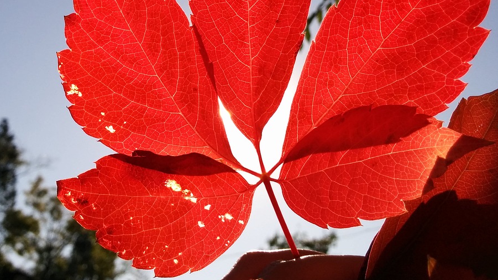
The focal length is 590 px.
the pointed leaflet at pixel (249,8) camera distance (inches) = 7.2
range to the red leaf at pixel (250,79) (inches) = 7.2
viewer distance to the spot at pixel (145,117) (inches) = 7.2
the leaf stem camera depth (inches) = 7.2
